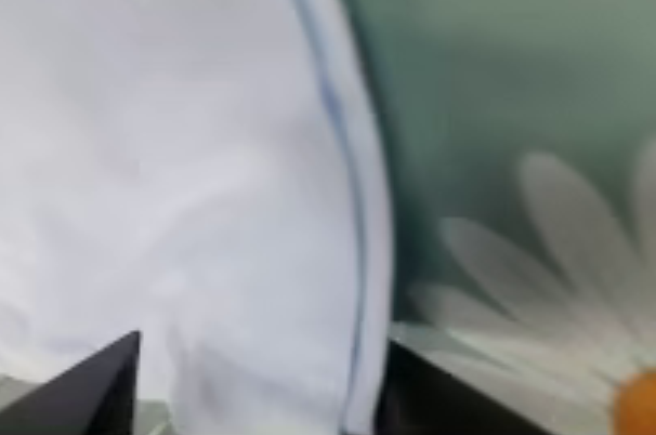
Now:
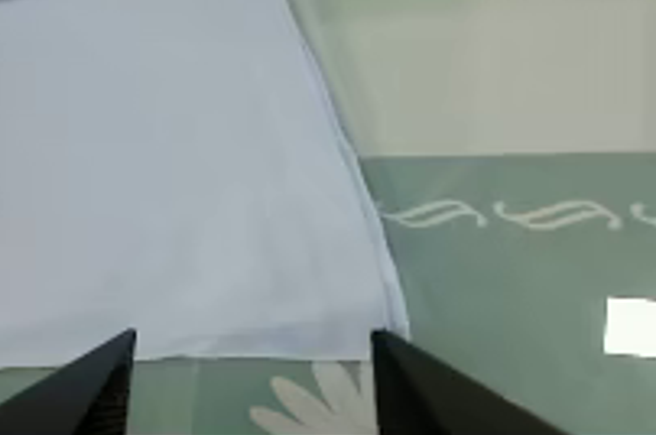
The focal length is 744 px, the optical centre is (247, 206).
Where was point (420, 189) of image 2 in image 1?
out of view
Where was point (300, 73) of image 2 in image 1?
out of view
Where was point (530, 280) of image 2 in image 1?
out of view
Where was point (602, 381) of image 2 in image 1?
out of view
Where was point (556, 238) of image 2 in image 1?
out of view
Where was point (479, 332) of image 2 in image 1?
out of view
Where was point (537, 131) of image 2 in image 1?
out of view
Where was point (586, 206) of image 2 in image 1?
out of view
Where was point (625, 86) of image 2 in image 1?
out of view
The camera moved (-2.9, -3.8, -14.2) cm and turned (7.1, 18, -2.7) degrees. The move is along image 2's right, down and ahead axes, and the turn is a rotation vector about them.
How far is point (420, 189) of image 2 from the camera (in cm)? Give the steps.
Same point in image 1: out of view, so can't triangulate
Depth ≈ 22.8 cm
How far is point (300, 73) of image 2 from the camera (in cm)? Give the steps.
Same point in image 1: out of view, so can't triangulate
Depth ≈ 22.2 cm
